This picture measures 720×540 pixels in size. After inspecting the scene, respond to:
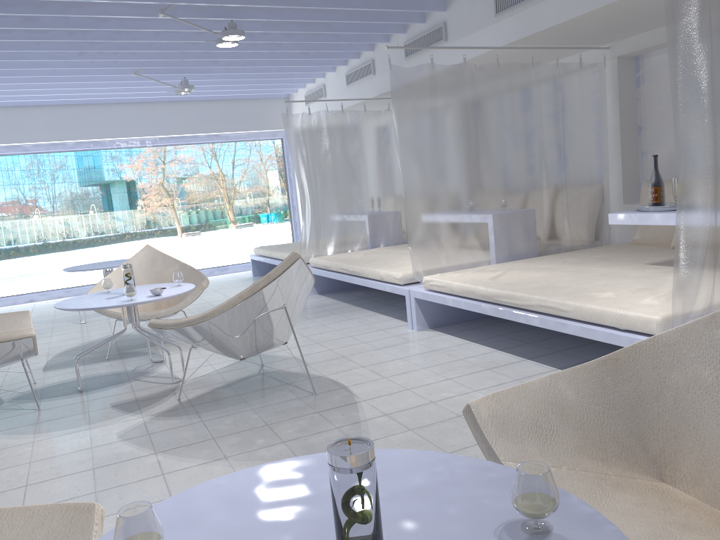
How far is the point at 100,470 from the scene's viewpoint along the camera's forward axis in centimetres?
257

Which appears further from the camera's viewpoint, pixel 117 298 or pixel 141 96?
pixel 141 96

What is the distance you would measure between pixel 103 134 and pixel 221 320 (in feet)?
19.8

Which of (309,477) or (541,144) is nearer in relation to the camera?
(309,477)

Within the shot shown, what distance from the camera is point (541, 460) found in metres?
1.53

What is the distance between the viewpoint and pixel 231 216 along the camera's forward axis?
10683mm

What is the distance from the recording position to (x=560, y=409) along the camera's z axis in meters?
1.66

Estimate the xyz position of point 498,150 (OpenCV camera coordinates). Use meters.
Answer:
(1.03, -0.90, 4.66)

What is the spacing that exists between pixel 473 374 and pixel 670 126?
290 centimetres

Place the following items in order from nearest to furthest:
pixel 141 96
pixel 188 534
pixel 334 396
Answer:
pixel 188 534, pixel 334 396, pixel 141 96

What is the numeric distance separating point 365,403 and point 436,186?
1.98m

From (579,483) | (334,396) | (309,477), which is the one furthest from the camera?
(334,396)

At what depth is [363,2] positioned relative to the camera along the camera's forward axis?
497 cm

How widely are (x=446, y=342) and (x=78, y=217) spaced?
759 cm

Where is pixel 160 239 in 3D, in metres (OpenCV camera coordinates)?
(-3.27, -0.50, 10.22)

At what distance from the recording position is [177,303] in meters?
4.93

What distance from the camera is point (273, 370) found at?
379 cm

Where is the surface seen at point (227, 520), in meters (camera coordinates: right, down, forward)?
(-0.21, 0.41, 1.01)

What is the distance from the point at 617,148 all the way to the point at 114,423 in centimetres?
427

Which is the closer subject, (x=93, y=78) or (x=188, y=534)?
(x=188, y=534)

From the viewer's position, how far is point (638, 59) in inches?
199

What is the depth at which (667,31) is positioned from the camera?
7.61 ft

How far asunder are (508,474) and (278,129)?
27.9 ft
